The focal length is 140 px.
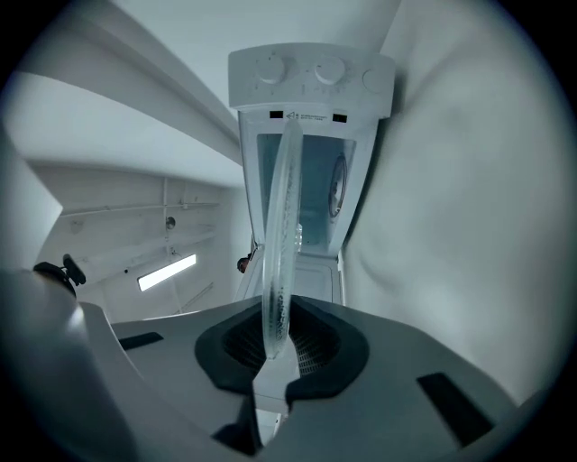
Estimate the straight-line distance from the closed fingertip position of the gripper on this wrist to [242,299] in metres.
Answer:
0.223

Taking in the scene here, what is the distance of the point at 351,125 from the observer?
6.99 inches

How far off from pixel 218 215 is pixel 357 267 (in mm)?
3728

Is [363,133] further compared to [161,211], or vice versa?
[161,211]

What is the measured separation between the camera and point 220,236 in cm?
346.4

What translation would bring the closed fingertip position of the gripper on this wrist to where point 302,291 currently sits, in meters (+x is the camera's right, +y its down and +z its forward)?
(0.041, 0.093, 0.203)

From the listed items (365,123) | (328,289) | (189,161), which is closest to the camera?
(365,123)

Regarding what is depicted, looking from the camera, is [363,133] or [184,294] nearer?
[363,133]

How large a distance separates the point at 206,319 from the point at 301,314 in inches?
2.40

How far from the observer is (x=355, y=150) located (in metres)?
0.203

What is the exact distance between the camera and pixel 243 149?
9.00 inches

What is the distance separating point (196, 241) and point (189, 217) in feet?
1.941

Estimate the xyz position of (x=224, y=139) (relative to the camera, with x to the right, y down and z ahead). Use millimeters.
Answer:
(-438, -617, 777)

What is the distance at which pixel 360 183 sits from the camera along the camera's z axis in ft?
0.775

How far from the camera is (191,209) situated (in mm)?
2553

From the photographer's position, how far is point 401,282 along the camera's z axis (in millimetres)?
136

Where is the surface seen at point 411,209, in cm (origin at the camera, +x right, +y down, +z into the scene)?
(15.0, -2.5, 13.2)

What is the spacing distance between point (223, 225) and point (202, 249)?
0.848 metres

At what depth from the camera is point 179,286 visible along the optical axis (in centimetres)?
249.3

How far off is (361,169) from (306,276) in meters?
0.270

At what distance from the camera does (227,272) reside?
3611mm

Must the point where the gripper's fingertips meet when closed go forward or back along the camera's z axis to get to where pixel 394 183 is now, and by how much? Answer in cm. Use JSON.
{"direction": "forward", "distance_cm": 6.0}

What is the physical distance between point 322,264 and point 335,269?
38 millimetres

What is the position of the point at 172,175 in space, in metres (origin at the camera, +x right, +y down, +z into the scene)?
(-1.703, -0.802, 1.568)

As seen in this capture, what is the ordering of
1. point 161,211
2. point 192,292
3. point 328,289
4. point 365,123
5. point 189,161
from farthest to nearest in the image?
point 192,292 > point 161,211 > point 189,161 > point 328,289 > point 365,123

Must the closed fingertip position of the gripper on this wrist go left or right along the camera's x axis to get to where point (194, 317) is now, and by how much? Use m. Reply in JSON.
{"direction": "left", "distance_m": 0.047}

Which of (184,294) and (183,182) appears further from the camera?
(184,294)
